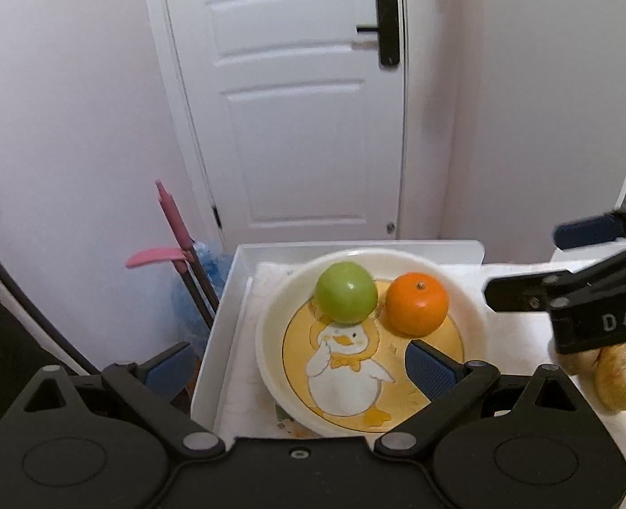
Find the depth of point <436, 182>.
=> 1234 millimetres
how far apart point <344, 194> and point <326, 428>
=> 1146 millimetres
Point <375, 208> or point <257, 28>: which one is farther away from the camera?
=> point <375, 208>
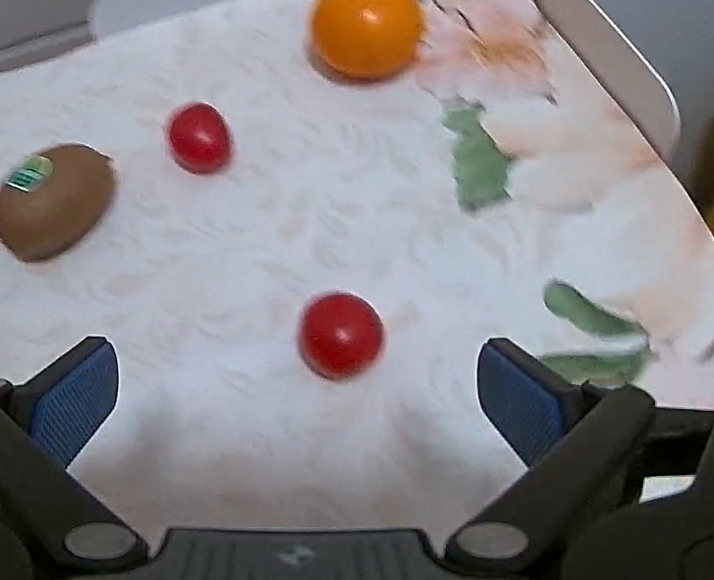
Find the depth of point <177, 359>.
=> 267 millimetres
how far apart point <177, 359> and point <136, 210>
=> 84 millimetres
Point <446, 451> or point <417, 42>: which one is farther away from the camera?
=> point <417, 42>
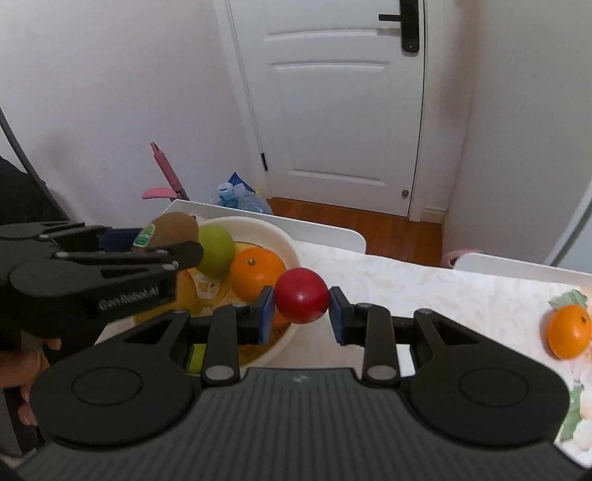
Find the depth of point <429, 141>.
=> 1007 millimetres
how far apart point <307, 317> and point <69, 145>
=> 760 millimetres
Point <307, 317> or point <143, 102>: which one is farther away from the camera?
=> point <143, 102>
